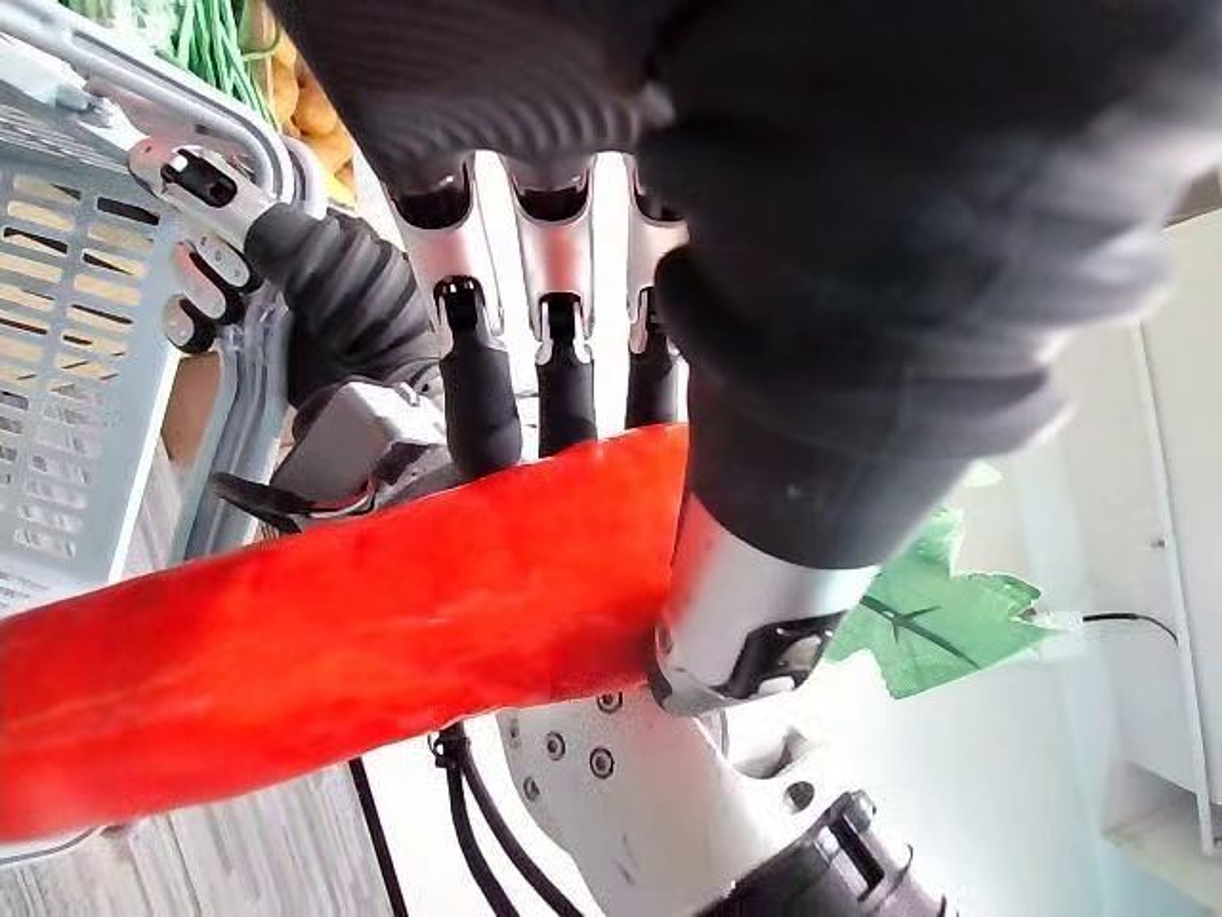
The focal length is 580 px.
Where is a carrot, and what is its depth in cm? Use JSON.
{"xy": [344, 629], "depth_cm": 9.8}
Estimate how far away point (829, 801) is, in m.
0.109
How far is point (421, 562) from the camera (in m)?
0.101
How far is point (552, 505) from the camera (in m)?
0.105
